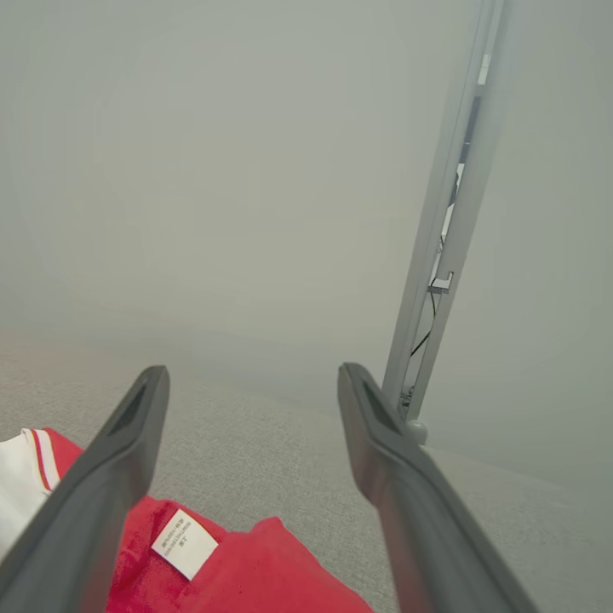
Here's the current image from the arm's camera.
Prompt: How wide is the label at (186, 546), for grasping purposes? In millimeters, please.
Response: 28

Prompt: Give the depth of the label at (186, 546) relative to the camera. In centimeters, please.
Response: 22.1

